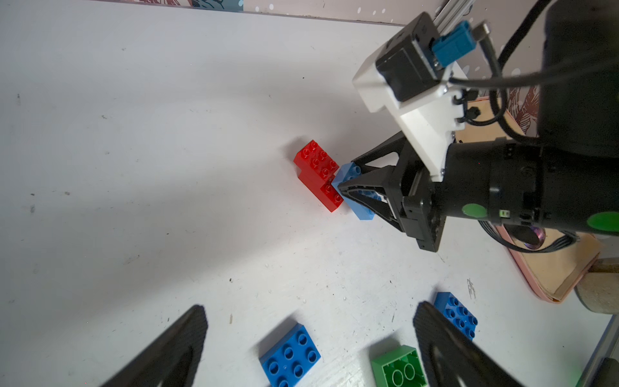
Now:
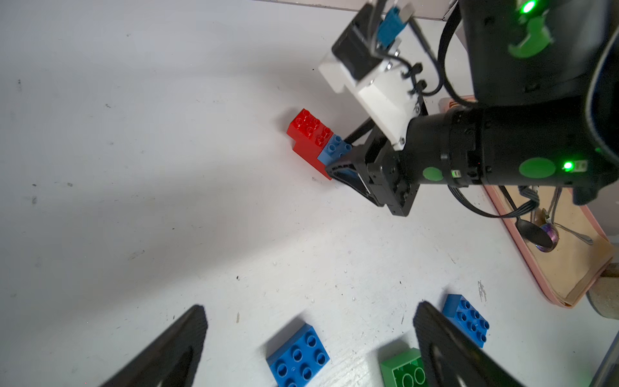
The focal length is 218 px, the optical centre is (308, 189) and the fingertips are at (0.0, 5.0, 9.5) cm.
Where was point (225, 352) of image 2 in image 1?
[218, 352]
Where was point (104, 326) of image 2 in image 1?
[100, 329]
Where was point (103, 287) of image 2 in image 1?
[99, 291]
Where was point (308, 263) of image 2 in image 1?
[299, 264]
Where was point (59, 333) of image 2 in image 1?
[56, 337]
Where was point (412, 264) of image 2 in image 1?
[402, 264]
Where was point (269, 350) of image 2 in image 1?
[262, 349]
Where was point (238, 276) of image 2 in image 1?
[231, 278]
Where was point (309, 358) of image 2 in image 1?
[300, 356]
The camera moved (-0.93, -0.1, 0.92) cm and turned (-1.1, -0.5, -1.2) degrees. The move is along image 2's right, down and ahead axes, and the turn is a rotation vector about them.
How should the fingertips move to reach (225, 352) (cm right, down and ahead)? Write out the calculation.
Same point in image 1: (218, 352)
Lens distortion: small
With the camera's turn undone = (218, 352) rotated by (1.1, 0.5, 1.2) degrees = (218, 343)
Disparity in y = 343 - 352 = -9 px, too small to triangulate
Estimated depth ≈ 19.3 cm
Right of the camera ≈ -7.4 cm
Down from the camera ≈ 13.5 cm
Offset = (right, down, depth) - fingertips = (-7.4, 13.5, 19.3) - (0.0, 5.0, 9.5) = (-7.4, 8.5, 9.8) cm
Between the fingers? no
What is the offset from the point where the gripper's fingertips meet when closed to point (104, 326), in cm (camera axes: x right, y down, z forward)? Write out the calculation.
Same point in image 1: (100, 329)
Lens distortion: small
With the camera's turn undone = (100, 329) rotated by (1.1, 0.5, 1.2) degrees = (103, 318)
Disparity in y = 318 - 326 = -8 px, too small to triangulate
Estimated depth ≈ 17.4 cm
Right of the camera ≈ -16.4 cm
Down from the camera ≈ 10.3 cm
Offset = (right, down, depth) - fingertips = (-16.4, 10.3, 17.4) - (0.0, 5.0, 9.5) = (-16.4, 5.3, 7.9) cm
Between the fingers? no
